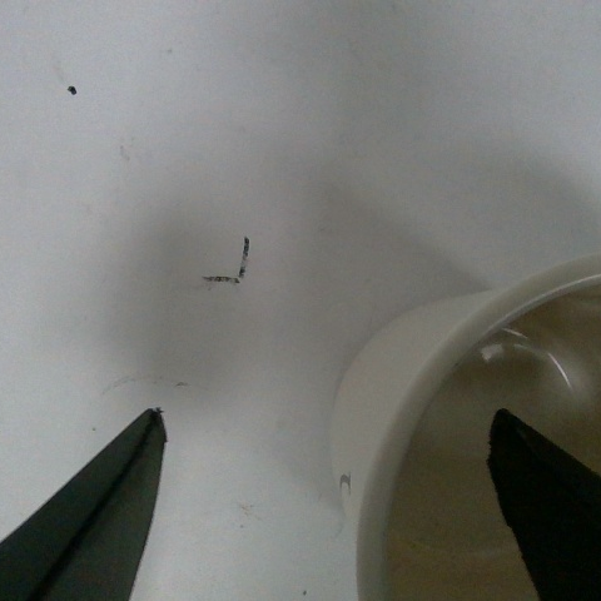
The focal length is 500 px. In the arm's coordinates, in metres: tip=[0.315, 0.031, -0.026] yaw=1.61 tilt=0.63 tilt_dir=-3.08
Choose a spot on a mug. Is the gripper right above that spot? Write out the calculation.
Mug: pixel (410, 415)
Where the gripper would land: (299, 394)
Gap right in the picture ≈ 0.015 m
Gap up in the picture ≈ 0.002 m
Picture right, in the arm's axes = (cos(yaw), sin(yaw)) = (cos(1.61), sin(1.61)) = (-0.039, 0.999)
Picture up, in the arm's axes = (-sin(yaw), cos(yaw)) = (-0.999, -0.039)
Move = gap right × picture right + gap up × picture up = 0.015 × (-0.039, 0.999) + 0.002 × (-0.999, -0.039) = (-0.003, 0.015) m
New position = tip + move = (0.315, 0.031) + (-0.003, 0.015) = (0.312, 0.046) m
Distance to move = √((-0.003)² + 0.015²) = 0.015 m
Lined up (within 0.02 m)? 0.015 < 0.02, so yes
